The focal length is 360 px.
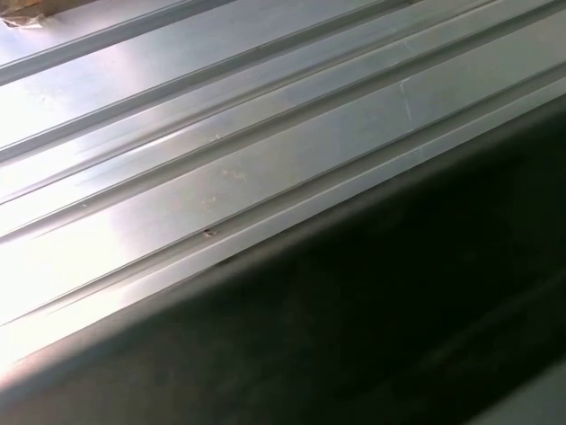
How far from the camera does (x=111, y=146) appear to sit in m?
0.185

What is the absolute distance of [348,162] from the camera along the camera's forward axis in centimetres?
20.5

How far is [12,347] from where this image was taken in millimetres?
170

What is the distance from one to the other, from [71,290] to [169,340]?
69 mm

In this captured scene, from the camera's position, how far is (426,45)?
0.216m

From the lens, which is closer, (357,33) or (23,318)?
(23,318)

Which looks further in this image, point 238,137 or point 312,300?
point 238,137

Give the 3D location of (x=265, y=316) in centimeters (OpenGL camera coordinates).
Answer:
(-0.8, -4.8, -16.2)

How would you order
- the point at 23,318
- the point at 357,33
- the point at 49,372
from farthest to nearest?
the point at 357,33 > the point at 23,318 > the point at 49,372

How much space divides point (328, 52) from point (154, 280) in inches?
6.29

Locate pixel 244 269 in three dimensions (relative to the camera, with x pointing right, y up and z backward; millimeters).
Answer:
(-18, -26, -165)

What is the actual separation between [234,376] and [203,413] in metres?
0.021

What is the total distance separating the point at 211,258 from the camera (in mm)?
190

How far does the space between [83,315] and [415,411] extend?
17.2 cm

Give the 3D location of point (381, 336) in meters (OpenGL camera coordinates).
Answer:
(0.049, -0.062, -0.176)

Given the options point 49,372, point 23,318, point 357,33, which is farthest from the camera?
point 357,33

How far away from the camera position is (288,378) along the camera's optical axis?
6.31 inches

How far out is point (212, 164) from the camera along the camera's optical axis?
19.3cm

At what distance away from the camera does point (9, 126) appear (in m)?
0.178

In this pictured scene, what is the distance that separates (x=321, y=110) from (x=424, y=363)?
14.3 cm

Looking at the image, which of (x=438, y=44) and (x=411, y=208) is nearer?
(x=411, y=208)

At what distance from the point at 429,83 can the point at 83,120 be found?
7.77 inches

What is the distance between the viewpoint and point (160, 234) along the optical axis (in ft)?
0.615
